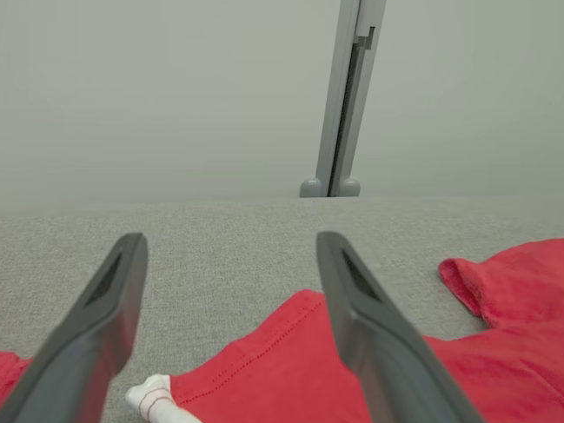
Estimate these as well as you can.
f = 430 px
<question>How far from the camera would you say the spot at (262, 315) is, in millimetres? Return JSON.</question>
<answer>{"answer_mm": 283}</answer>
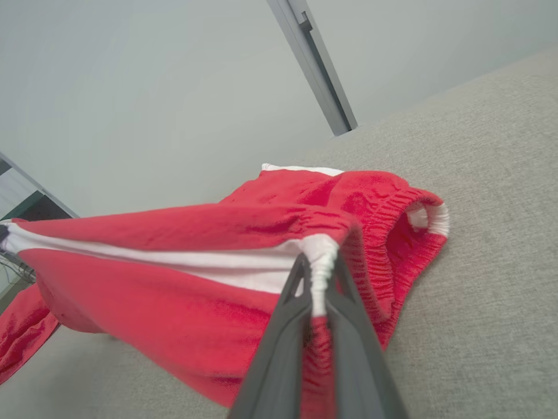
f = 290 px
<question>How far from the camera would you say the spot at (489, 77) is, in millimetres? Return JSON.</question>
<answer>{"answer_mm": 309}</answer>
